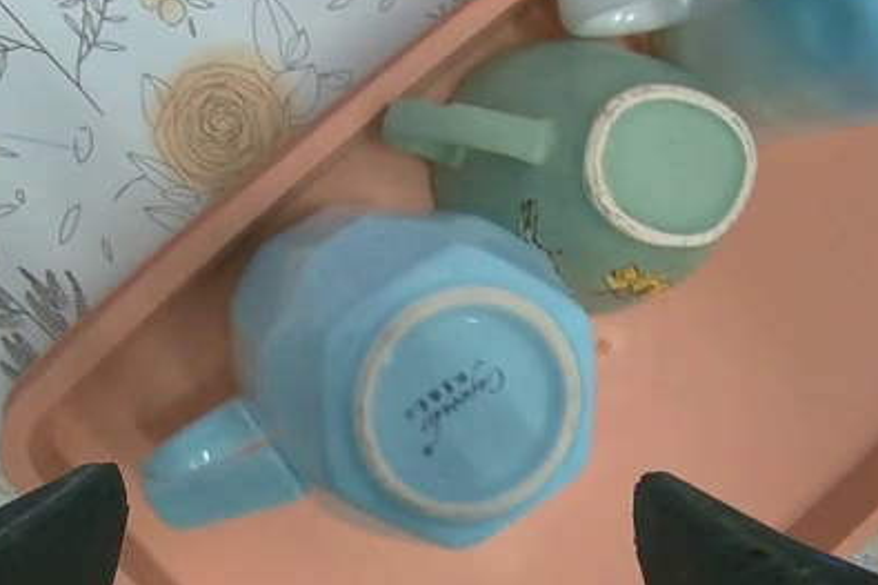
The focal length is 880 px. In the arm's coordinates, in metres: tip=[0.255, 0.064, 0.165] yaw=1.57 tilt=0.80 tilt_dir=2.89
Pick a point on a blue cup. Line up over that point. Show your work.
Blue cup: at (414, 352)
Spot straight below the gripper: (349, 464)
Error right in the picture ≈ 0.012 m
Error up in the picture ≈ 0.022 m
Picture right, in the arm's axes = (cos(yaw), sin(yaw)) = (cos(1.57), sin(1.57)) = (0.001, 1.000)
Picture up, in the arm's axes = (-sin(yaw), cos(yaw)) = (-1.000, 0.001)
Move = error right × picture right + error up × picture up = 0.012 × (0.001, 1.000) + 0.022 × (-1.000, 0.001) = (-0.022, 0.012) m
Target = tip + move = (0.255, 0.064) + (-0.022, 0.012) = (0.233, 0.076) m
Distance to move = √((-0.022)² + 0.012²) = 0.025 m
Lined up before the move (within 0.02 m)? 0.025 ≥ 0.02, so no
